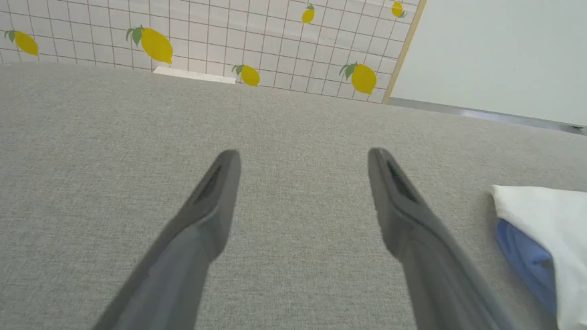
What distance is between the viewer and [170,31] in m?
0.839

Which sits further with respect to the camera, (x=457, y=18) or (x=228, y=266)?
(x=457, y=18)

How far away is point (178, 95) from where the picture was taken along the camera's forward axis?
1.223 feet

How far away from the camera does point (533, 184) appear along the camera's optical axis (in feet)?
1.160

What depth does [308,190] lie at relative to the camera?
275mm

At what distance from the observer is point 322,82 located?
3.161 feet

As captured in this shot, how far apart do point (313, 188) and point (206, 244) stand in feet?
0.654

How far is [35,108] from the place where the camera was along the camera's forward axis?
1.005 feet

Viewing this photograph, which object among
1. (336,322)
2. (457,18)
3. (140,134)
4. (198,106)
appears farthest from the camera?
(457,18)

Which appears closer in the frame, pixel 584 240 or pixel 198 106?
pixel 584 240

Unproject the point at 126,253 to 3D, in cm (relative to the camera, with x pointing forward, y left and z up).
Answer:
(20.7, 10.5, -5.5)

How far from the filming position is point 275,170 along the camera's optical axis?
289 mm

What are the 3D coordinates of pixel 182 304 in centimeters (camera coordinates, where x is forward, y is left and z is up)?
(7.1, 2.3, -3.0)

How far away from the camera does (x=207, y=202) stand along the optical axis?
8.6 cm

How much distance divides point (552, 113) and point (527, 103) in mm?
143

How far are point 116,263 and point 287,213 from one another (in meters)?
0.118

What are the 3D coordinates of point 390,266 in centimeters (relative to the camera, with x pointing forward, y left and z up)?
(23.2, -6.7, -7.0)

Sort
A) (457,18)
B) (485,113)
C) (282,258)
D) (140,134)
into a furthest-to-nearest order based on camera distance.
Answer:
(485,113)
(457,18)
(140,134)
(282,258)

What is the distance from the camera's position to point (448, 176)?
331 mm

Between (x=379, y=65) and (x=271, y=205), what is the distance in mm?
803

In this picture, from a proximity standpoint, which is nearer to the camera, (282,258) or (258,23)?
(282,258)

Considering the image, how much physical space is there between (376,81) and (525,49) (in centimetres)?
60.8

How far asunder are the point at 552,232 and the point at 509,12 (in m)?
1.088
